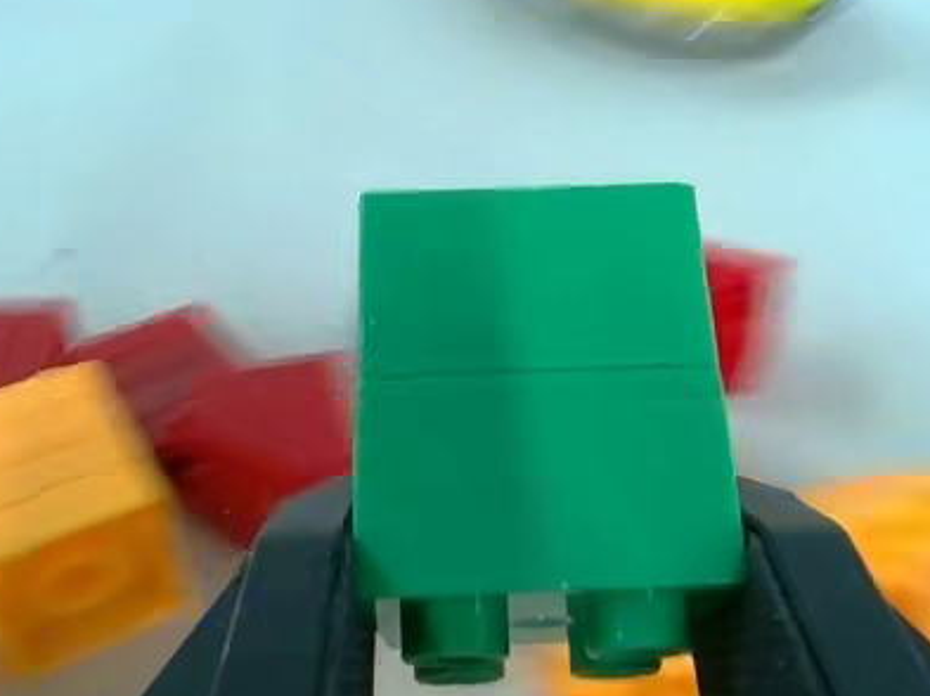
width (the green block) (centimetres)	3.3
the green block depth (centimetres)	8.5
